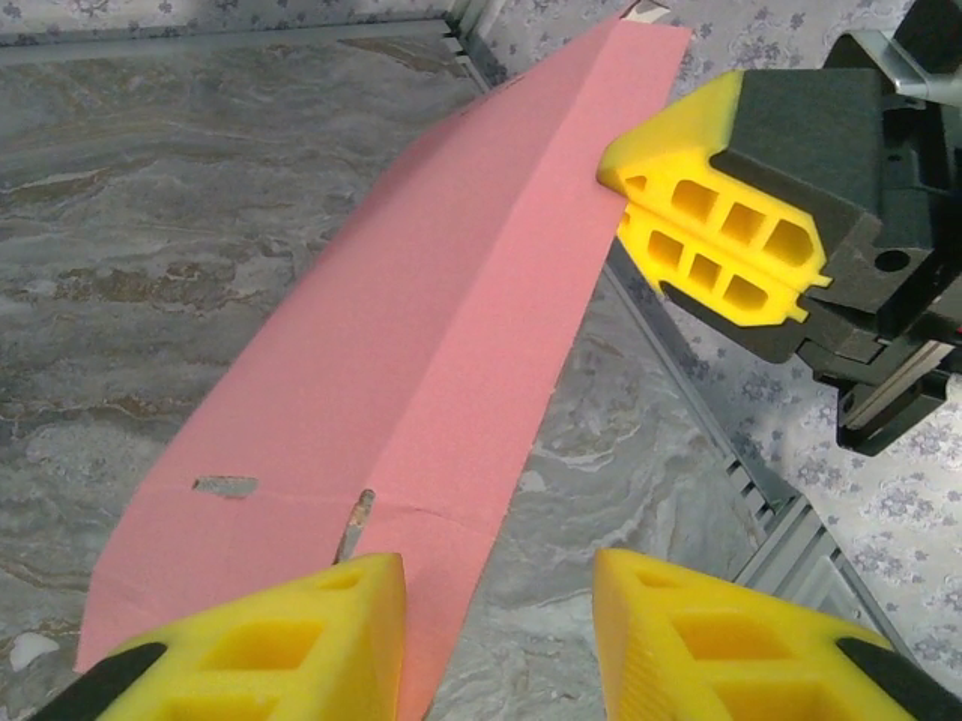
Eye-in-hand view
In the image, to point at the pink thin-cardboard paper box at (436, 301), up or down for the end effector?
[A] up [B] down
A
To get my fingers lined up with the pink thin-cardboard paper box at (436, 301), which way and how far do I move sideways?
0.6 in to the left
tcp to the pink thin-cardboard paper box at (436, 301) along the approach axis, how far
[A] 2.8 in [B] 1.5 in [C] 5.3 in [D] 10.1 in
A
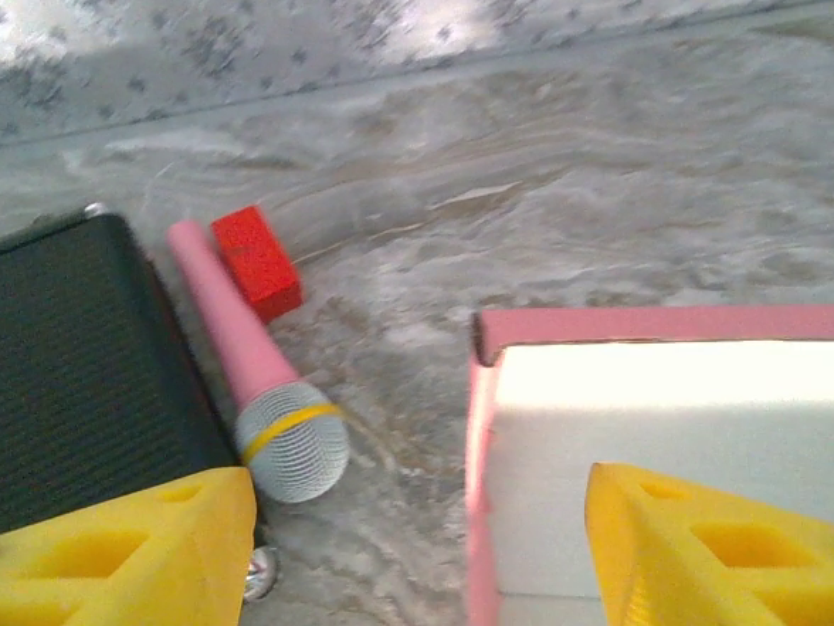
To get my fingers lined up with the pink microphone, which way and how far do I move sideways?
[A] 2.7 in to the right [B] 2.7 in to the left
B
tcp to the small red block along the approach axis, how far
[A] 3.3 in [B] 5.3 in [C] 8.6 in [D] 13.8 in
C
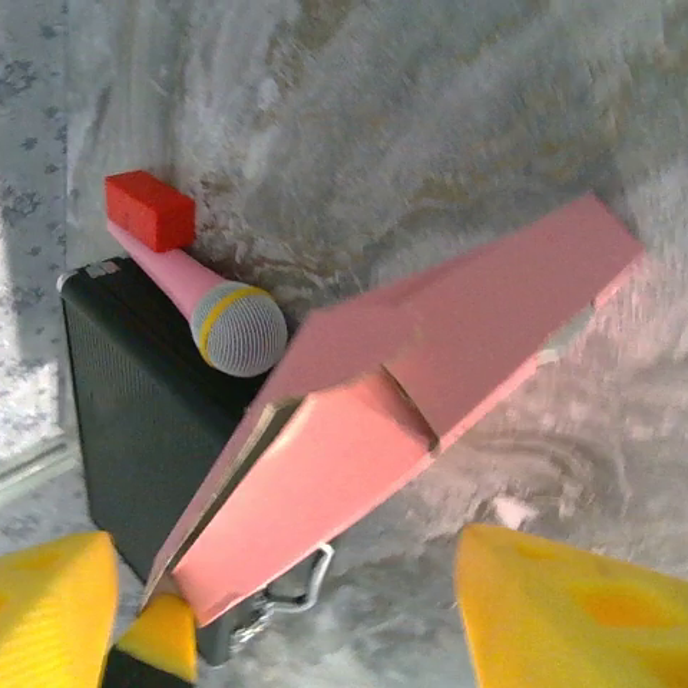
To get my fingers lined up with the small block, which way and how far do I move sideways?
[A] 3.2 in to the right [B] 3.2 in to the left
B
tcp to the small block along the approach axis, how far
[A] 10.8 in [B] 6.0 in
A
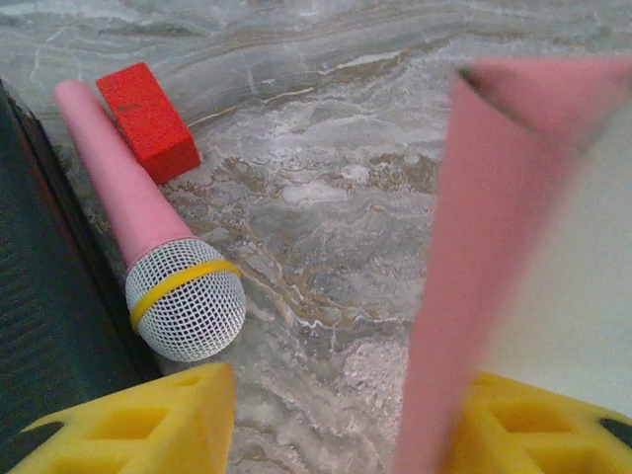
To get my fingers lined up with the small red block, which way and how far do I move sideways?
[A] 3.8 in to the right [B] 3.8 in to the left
B
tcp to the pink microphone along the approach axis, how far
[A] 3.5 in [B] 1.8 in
A
